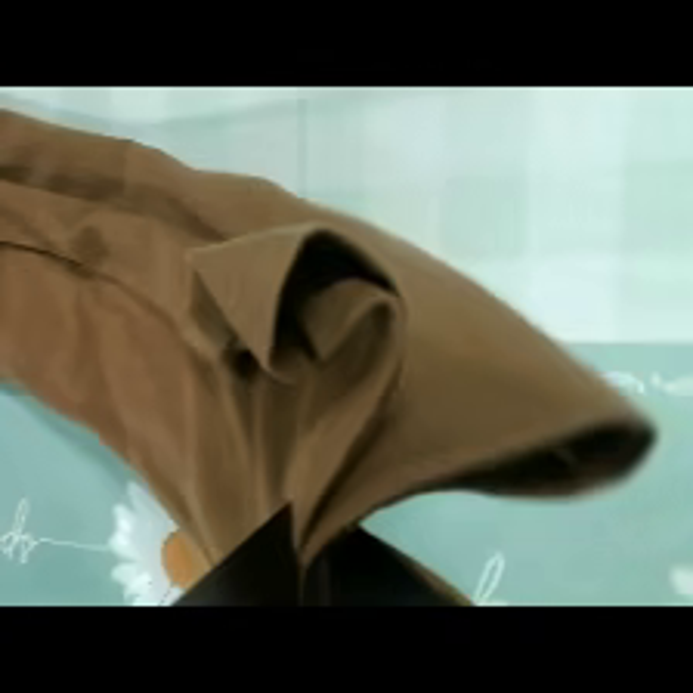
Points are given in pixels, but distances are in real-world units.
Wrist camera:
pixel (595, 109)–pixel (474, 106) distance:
5 cm.
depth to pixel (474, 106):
34 cm.
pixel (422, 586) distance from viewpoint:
14 cm.
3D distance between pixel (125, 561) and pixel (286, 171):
26 cm.
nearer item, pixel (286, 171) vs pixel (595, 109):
Pixel (595, 109).
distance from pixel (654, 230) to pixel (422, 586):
24 cm.
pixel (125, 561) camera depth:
46 cm.
